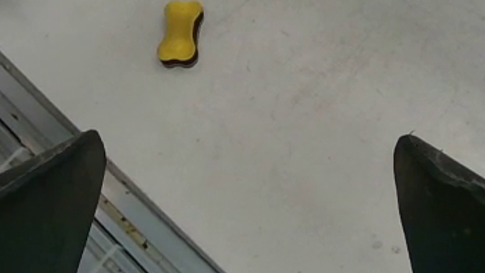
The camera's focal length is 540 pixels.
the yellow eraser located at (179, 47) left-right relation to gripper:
Left.
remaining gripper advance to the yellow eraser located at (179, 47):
29.1 centimeters.
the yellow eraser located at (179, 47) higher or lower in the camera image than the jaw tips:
Higher.
